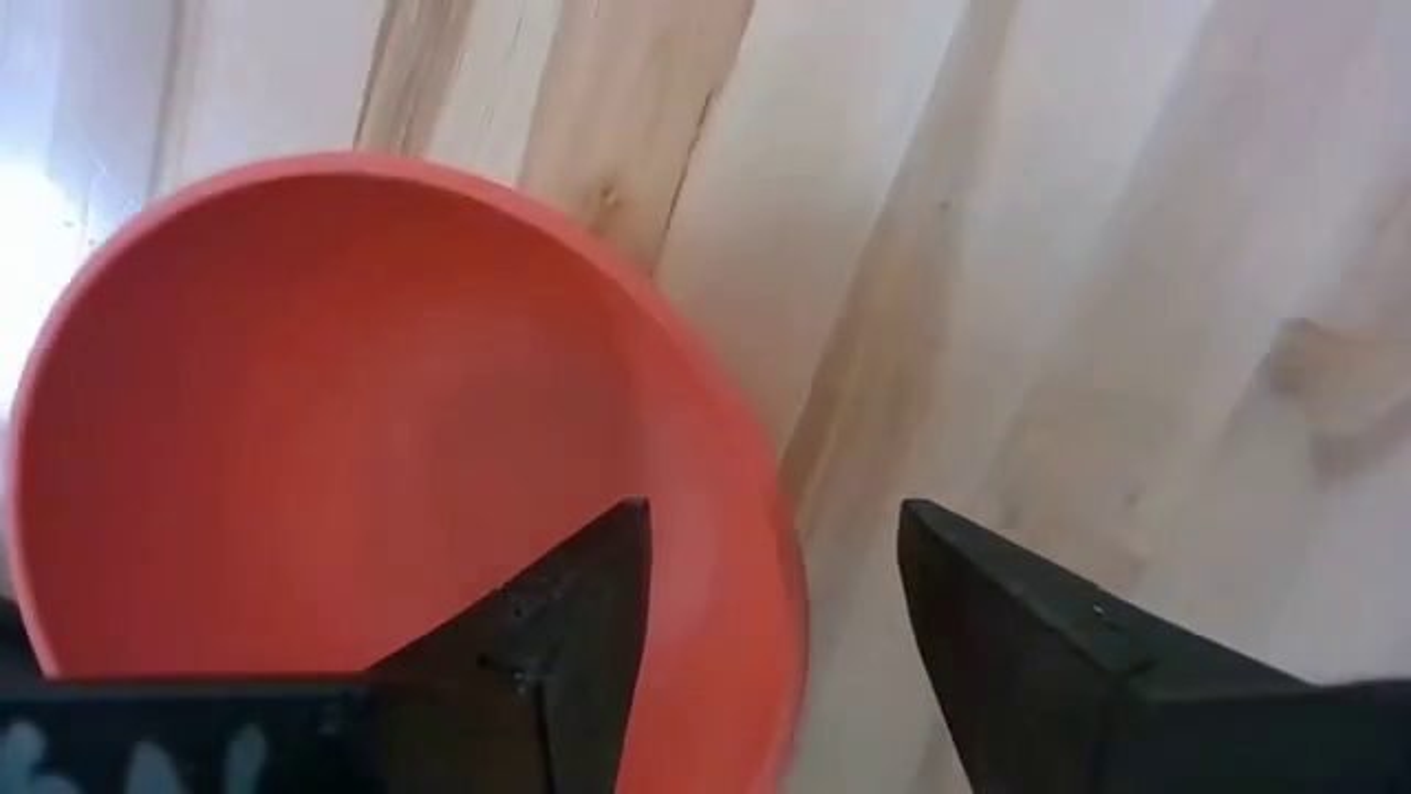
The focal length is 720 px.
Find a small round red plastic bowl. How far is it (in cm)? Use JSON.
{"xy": [375, 442], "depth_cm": 18.4}
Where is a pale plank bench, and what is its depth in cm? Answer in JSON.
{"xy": [1059, 285], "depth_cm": 16.3}
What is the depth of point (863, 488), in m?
0.18
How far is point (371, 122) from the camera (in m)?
0.18
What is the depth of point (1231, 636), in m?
0.17
